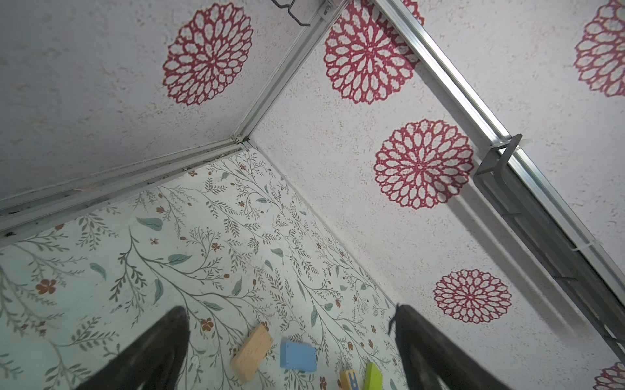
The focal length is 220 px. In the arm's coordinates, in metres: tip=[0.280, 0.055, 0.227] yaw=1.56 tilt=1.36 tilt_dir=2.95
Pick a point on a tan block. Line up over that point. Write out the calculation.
Tan block: at (253, 353)
Spot straight below the gripper: below the image
Offset right in the image ~ 0.114 m
Offset up in the image ~ 0.046 m
Image right, in the arm's axes = (cos(yaw), sin(yaw)) = (cos(1.56), sin(1.56)) = (0.011, 1.000)
Image up, in the arm's axes = (-sin(yaw), cos(yaw)) = (-1.000, 0.011)
Move = offset right * image right + offset up * image up = 0.114 * (0.011, 1.000) + 0.046 * (-1.000, 0.011) = (-0.045, 0.115) m
New position = tip + move = (0.280, 0.055) + (-0.045, 0.115) = (0.235, 0.170) m
Distance to move = sqrt((-0.045)**2 + 0.115**2) = 0.123 m
Lined up before the move (within 0.02 m)? 0.123 >= 0.02, so no
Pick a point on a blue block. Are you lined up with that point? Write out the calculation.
Blue block: at (298, 356)
Spot straight below the gripper: below the image
Offset right in the image ~ 0.193 m
Offset up in the image ~ 0.053 m
Image right, in the arm's axes = (cos(yaw), sin(yaw)) = (cos(1.56), sin(1.56)) = (0.011, 1.000)
Image up, in the arm's axes = (-sin(yaw), cos(yaw)) = (-1.000, 0.011)
Move = offset right * image right + offset up * image up = 0.193 * (0.011, 1.000) + 0.053 * (-1.000, 0.011) = (-0.051, 0.194) m
New position = tip + move = (0.280, 0.055) + (-0.051, 0.194) = (0.229, 0.249) m
Distance to move = sqrt((-0.051)**2 + 0.194**2) = 0.201 m
Lined up (within 0.02 m)? 0.201 >= 0.02, so no
